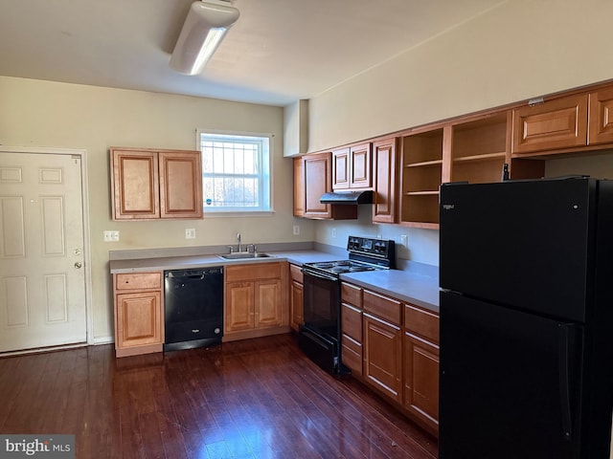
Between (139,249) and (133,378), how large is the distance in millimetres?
1478

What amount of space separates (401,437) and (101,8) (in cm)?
329

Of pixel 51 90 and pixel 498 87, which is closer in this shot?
pixel 498 87

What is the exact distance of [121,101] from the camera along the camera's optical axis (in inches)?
168

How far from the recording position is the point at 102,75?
374 cm

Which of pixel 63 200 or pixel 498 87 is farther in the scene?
pixel 63 200

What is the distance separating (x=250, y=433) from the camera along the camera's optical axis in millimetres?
2639

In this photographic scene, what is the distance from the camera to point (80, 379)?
135 inches

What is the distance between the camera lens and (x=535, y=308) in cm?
164

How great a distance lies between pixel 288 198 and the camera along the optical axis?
520 cm

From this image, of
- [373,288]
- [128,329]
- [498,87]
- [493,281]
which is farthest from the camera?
[128,329]

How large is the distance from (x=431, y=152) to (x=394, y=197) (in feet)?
1.64

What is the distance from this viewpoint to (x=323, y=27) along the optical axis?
2.68m

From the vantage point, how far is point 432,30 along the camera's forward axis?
8.95 feet

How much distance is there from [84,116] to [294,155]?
2311 mm

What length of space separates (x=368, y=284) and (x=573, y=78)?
1819 millimetres

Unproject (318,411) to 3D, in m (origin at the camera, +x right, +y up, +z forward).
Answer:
(0.09, -1.34, 2.92)

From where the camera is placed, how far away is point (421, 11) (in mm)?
2465

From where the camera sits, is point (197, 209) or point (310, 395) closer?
point (310, 395)

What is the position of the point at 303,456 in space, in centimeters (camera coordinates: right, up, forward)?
(-2, -137, 240)

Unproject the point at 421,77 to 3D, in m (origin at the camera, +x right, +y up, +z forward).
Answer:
(0.86, 1.13, 2.97)

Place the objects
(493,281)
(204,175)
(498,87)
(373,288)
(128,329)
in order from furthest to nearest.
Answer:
(204,175)
(128,329)
(373,288)
(498,87)
(493,281)

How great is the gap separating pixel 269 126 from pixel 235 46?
200cm
